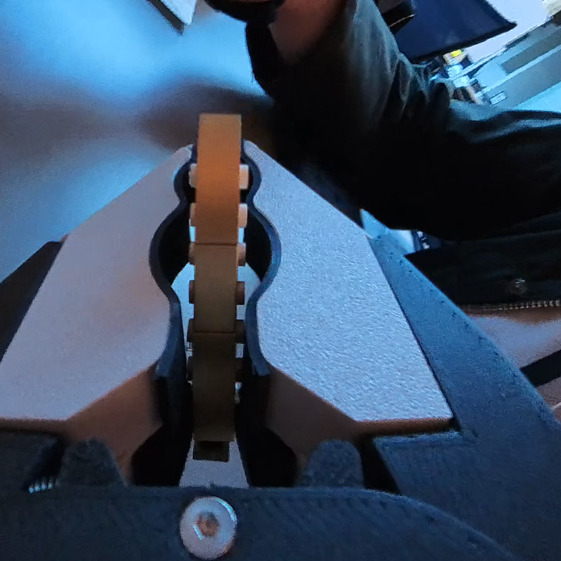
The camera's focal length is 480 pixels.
**Guess how far the tan strip located at column 214, row 301 is from the lens.**
Depth: 4 inches.

**How far away does the point at column 179, row 337 sit from the point where this was shot?**
3 inches, roughly.

**How much extra depth does the point at column 237, row 149 have over the point at column 467, row 388?**
The point at column 237, row 149 is 1 inch farther back.

**Tell me how far it is between the point at column 467, row 388 and the point at column 205, row 248.**
Looks like 2 inches.

**how far away is the point at column 418, row 346 from the camera in this shot**
Roughly 3 inches from the viewpoint.

**Distance of the point at column 466, row 211 relative to the point at column 474, row 486?**
15 inches

**what is distance of the point at column 205, row 248 to the camera**
I'd say 4 inches.

